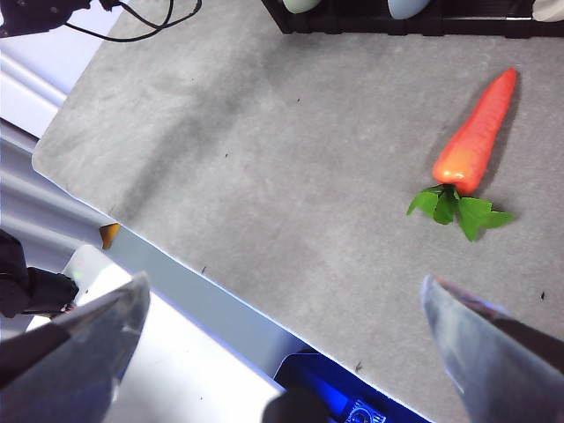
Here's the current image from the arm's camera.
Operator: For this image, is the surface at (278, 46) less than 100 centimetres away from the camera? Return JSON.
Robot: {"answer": true}
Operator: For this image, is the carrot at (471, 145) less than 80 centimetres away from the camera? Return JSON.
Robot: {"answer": true}
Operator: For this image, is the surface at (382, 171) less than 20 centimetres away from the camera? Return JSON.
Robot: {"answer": false}
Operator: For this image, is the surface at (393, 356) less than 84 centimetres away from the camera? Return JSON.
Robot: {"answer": true}
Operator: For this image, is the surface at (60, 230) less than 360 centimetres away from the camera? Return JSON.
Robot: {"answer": true}
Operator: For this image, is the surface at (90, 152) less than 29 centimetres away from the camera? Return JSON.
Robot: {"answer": false}
